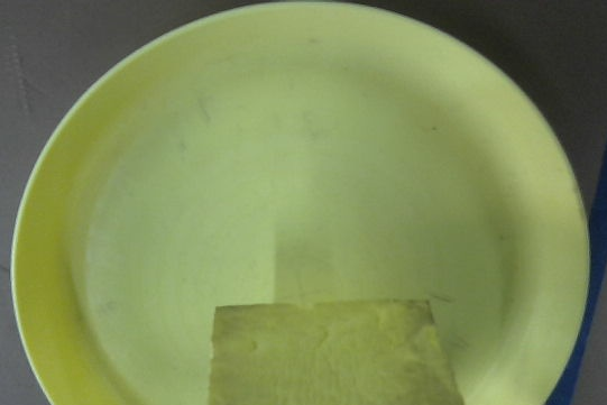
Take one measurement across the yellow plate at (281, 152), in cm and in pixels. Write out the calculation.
Actual size ≈ 17.8 cm
Edges: (12, 272), (582, 209)
Size in pixels = sqrt((582 - 12)^2 + (272 - 209)^2) = 573 px
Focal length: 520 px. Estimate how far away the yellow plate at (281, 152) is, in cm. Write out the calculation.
Depth = focal length * actual size / size in pixels = 520 * 17.8 / 573 = 16.2 cm
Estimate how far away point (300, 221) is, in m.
0.17
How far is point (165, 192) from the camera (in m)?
0.17
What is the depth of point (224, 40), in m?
0.15
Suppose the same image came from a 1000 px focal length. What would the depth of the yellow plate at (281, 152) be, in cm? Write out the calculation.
Depth = focal length * actual size / size in pixels = 1000 * 17.8 / 573 = 31.1 cm
